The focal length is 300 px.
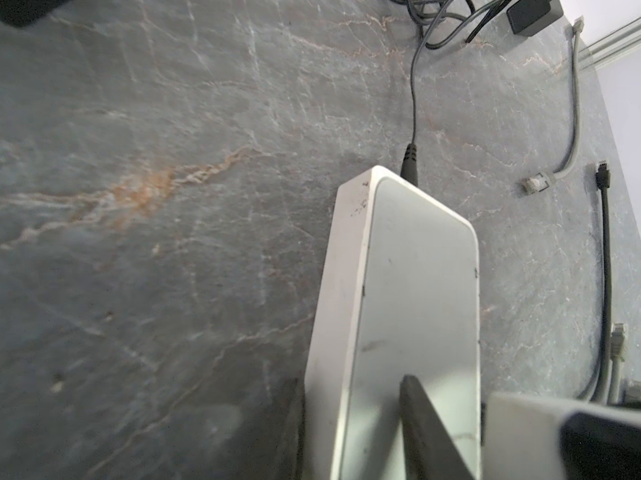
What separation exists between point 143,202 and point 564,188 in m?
0.361

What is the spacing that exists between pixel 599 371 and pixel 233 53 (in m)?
0.355

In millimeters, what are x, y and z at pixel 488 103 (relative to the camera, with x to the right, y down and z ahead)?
(131, -100, 224)

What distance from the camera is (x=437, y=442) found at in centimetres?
6.8

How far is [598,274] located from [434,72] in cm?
27.8

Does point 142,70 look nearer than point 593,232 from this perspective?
Yes

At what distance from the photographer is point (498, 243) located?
195 mm

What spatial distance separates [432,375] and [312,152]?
0.091 meters

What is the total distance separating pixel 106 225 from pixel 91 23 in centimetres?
5.5

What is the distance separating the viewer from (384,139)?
150mm

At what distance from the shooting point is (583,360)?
238 millimetres

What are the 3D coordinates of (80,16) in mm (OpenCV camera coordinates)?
(-67, -58, 88)

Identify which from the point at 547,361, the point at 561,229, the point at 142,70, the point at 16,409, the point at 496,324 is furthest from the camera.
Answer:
the point at 561,229

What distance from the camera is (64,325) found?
0.077m

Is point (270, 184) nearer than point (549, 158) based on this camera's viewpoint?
Yes

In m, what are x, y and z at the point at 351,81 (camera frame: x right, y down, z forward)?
(0.016, -0.072, 0.144)

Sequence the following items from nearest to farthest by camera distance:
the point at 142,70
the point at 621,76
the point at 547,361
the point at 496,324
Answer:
the point at 142,70
the point at 496,324
the point at 547,361
the point at 621,76

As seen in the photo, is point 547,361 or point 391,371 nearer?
point 391,371

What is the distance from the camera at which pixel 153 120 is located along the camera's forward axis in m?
0.094

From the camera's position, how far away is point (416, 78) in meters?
0.175

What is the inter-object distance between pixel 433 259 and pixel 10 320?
11.9 cm

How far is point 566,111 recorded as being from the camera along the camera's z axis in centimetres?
34.5

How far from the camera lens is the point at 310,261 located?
4.55 inches
